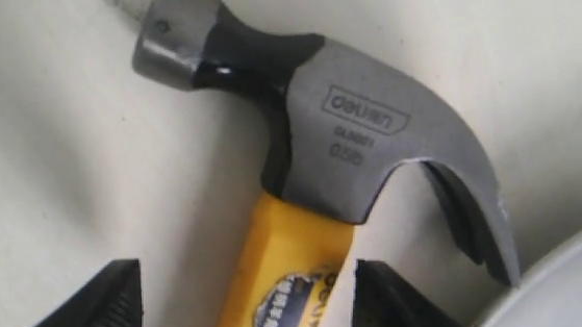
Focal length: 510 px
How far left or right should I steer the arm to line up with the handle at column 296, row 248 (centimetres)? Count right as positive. 1.0
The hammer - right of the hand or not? yes
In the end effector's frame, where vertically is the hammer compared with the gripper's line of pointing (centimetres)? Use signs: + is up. 4.1
